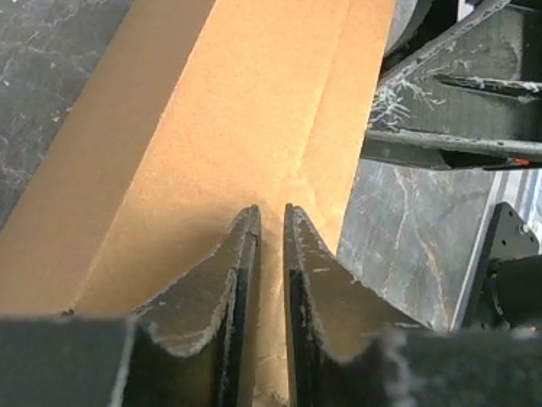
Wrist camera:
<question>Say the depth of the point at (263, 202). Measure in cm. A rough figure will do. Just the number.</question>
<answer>17</answer>
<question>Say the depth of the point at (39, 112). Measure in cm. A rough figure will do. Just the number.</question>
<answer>32</answer>
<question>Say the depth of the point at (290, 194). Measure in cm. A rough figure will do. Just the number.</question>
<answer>17</answer>
